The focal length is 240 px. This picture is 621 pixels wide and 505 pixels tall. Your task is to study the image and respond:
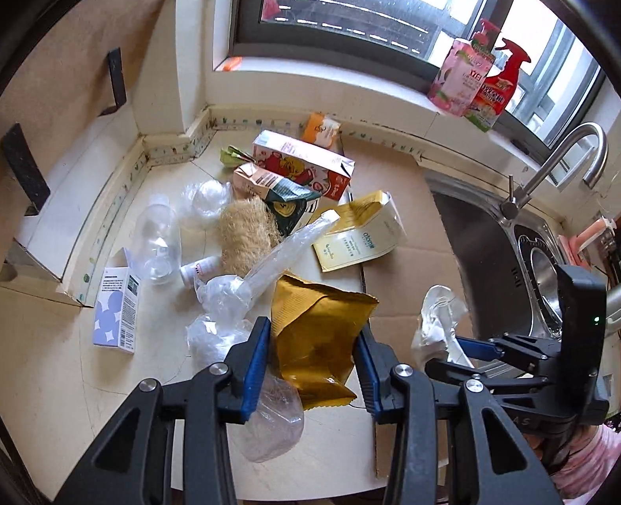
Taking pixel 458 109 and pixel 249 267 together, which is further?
pixel 458 109

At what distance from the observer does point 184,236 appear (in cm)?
26.5

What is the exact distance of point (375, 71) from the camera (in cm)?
40.8

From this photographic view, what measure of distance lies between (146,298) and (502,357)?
36.9 centimetres

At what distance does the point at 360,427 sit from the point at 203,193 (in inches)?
11.53

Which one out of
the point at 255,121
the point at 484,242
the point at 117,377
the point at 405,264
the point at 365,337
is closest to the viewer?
the point at 365,337

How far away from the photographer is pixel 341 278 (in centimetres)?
27.6

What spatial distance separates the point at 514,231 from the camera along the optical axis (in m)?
0.46

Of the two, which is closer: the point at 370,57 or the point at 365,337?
the point at 365,337

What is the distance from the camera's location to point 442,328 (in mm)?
172

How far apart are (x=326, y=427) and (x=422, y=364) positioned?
0.11 metres

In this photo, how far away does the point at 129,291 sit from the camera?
0.20m

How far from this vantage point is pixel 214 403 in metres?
0.06

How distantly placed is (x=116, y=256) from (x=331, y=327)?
0.24 metres

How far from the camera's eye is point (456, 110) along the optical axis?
1.317ft

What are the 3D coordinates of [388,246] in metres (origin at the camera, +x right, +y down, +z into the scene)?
(0.093, -0.007, 0.280)

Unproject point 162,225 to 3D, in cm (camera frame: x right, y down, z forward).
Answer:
(-15.8, -3.1, 22.5)

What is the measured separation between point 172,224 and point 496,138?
0.72 m

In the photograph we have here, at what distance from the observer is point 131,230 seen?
25.4 centimetres

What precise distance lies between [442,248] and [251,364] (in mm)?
334

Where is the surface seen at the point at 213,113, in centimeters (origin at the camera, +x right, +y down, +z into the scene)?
(-17.7, -25.8, 36.9)

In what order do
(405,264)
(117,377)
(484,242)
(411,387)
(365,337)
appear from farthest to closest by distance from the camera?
1. (484,242)
2. (405,264)
3. (117,377)
4. (365,337)
5. (411,387)

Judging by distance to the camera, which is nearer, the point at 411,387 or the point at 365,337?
the point at 411,387
